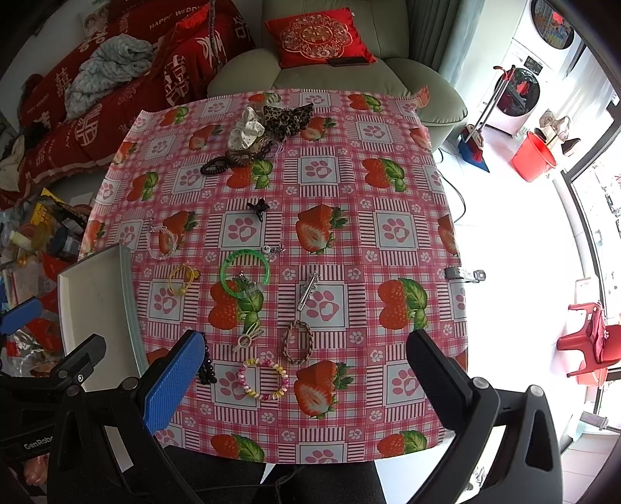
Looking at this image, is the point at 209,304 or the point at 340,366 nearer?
the point at 340,366

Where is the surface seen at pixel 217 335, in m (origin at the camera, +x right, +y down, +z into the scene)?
(-0.131, 0.108, 0.332)

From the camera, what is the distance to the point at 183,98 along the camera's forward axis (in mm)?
788

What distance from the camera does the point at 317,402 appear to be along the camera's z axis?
300mm

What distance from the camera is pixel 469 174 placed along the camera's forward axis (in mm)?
1102

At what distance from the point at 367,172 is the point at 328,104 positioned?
234mm

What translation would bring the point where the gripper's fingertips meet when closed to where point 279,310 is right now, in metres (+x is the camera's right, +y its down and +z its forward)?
(-0.038, 0.031, 0.215)

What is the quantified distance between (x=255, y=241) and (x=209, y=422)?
30.4 cm

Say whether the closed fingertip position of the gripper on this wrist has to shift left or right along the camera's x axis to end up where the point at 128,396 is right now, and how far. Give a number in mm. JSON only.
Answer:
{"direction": "left", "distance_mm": 63}

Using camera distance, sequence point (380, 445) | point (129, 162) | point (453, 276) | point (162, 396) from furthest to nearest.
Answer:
point (129, 162), point (453, 276), point (380, 445), point (162, 396)

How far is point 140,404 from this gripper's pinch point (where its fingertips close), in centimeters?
9.3

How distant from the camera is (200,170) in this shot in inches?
16.47

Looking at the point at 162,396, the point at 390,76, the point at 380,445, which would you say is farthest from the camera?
the point at 390,76

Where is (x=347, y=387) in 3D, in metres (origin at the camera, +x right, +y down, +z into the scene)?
(0.062, 0.176, 0.307)

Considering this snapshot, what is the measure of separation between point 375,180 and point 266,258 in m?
0.247

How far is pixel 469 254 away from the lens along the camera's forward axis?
3.122 feet

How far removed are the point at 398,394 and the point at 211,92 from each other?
1020 mm

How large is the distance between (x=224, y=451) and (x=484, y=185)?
5.385ft

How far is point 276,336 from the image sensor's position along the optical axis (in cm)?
33.3

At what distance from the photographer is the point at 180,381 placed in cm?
8.4

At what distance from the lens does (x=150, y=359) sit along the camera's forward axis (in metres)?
0.316

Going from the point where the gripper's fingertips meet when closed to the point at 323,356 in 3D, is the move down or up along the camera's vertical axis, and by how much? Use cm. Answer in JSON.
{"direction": "down", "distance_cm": 9.5}

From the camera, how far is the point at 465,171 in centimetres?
110.6

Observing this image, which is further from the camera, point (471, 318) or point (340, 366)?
point (471, 318)

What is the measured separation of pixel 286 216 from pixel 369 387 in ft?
0.982

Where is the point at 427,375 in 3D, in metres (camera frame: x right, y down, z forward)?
(0.052, 0.046, 0.082)
